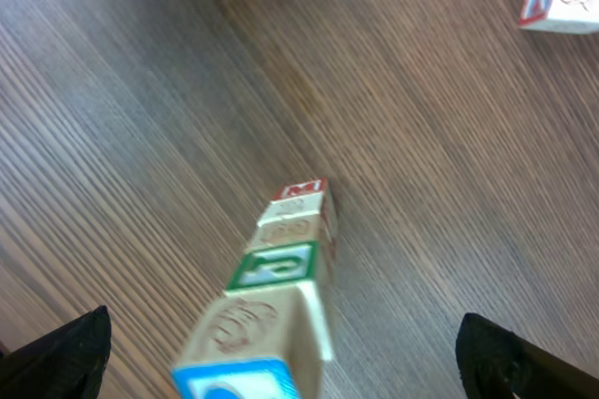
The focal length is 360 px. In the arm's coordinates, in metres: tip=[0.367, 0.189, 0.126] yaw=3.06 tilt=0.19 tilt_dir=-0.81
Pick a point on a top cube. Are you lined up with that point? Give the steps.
Top cube: at (579, 17)
Spot straight below the gripper: (283, 330)
Offset right in the image ≈ 0.110 m
Offset up in the image ≈ 0.091 m
Image right, in the arm's axes = (cos(yaw), sin(yaw)) = (cos(3.06), sin(3.06)) = (-0.997, 0.082)
Image up, in the arm's axes = (-sin(yaw), cos(yaw)) = (-0.082, -0.997)
Move = offset right * image right + offset up * image up = 0.110 * (-0.997, 0.082) + 0.091 * (-0.082, -0.997) = (-0.117, -0.082) m
Target = tip + move = (0.367, 0.189) + (-0.117, -0.082) = (0.250, 0.107) m
Distance to move = sqrt((-0.117)^2 + (-0.082)^2) = 0.143 m
Lined up (within 0.02 m)? 0.143 >= 0.02, so no
